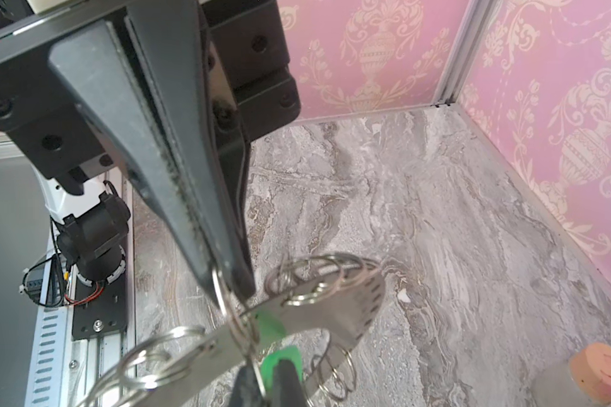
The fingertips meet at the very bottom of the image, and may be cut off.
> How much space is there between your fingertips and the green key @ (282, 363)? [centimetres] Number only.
0.9
